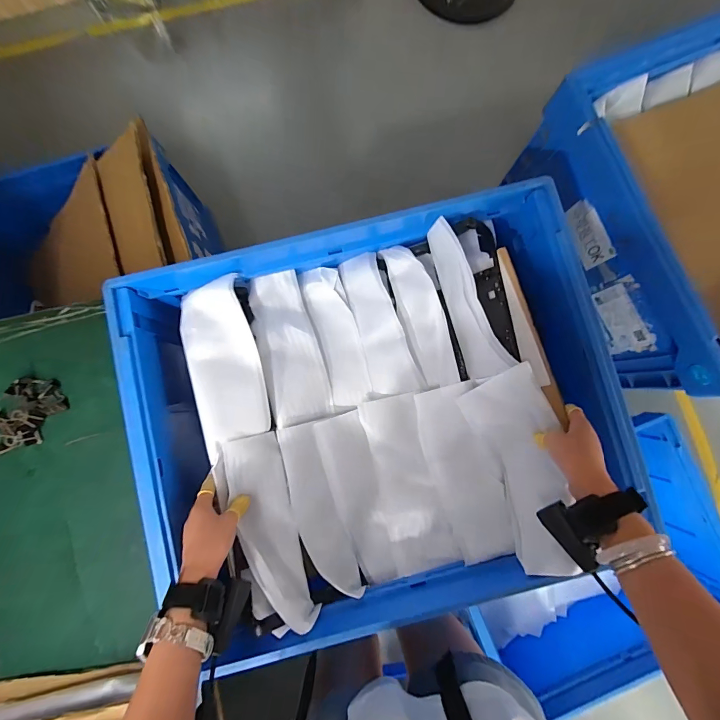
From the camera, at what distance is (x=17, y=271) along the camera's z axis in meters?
1.060

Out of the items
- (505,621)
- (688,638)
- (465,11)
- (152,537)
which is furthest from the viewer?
(465,11)

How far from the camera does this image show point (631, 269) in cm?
57.1

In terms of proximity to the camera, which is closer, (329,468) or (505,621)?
(329,468)

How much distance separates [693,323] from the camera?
19.61 inches

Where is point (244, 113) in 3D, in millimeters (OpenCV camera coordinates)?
(-451, -962, 1442)

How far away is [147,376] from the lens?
49.2 centimetres

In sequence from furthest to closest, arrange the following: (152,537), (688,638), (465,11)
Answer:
1. (465,11)
2. (152,537)
3. (688,638)

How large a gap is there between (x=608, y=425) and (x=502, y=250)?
26.6cm

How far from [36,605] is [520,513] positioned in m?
0.661

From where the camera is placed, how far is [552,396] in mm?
489

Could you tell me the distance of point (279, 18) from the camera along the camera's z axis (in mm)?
1284

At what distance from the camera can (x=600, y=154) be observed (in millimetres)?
529

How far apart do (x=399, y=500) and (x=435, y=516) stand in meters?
0.055

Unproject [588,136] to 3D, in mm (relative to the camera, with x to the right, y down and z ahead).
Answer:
(326, -318, 529)

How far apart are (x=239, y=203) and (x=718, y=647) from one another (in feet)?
5.461

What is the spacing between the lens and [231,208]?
4.932 ft

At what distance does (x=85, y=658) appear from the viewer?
49.6 cm

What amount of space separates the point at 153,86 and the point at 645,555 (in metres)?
2.454

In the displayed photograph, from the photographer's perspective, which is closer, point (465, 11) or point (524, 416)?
point (524, 416)

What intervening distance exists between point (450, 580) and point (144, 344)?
1.685ft

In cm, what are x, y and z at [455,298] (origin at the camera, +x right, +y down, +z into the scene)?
(13.4, -8.7, 52.9)

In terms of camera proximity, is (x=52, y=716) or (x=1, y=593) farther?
(x=1, y=593)
